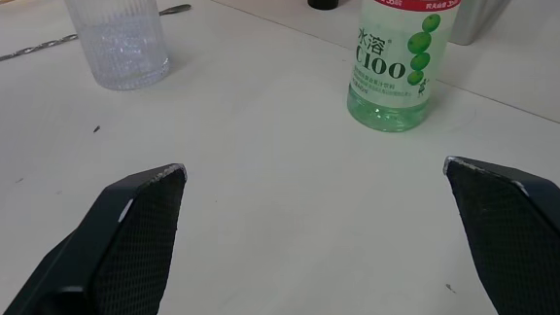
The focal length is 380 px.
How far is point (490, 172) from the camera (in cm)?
8.4
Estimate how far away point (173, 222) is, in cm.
9.4
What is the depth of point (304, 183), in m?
0.256
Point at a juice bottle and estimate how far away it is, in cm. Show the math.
Pixel: (408, 30)
Edge pixels: (361, 14), (452, 26)
Span in the image = sqrt((452 - 361)^2 + (26 - 14)^2) = 92 px
True span: about 5.9 cm
Distance from the camera = focal length * true span / span in the image = 380 * 5.9 / 92 = 24.4 cm
